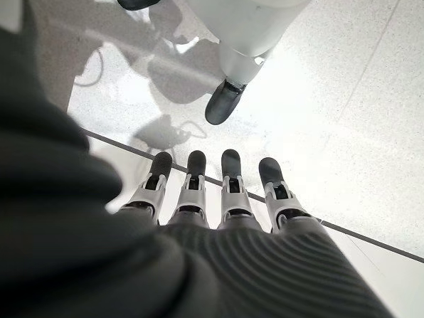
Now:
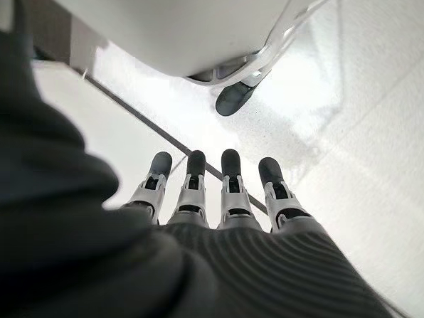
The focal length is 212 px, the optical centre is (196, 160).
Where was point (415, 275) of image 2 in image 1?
out of view
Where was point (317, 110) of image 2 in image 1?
[308, 97]
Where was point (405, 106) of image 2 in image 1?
[386, 71]
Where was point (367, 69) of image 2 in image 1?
[342, 47]
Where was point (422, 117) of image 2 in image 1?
[405, 77]
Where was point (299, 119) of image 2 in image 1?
[294, 110]
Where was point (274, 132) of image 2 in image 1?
[273, 130]
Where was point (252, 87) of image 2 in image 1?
[240, 91]
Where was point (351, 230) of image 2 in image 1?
[378, 204]
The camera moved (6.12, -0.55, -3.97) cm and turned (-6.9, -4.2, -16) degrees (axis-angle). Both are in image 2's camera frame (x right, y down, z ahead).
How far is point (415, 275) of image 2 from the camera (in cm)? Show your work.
In image 1: out of view, so can't triangulate
Depth ≈ 62.0 cm
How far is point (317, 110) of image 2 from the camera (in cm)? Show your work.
In image 1: (308, 97)
Lens distortion: small
Corrected for the turn = (308, 97) rotated by (6.9, 4.2, 16) degrees = (351, 104)
Shift in x = 351 - 317 = 34 px
Pixels from centre = 351 - 196 = 155 px
Depth = (focal length × move right - pixels from centre × move ahead) / shift = (212 × 6.12 - 155 × (-3.97)) / 34 = (1297.44 - (-615.35)) / 34 = 1912.79 / 34 = 56.3 cm
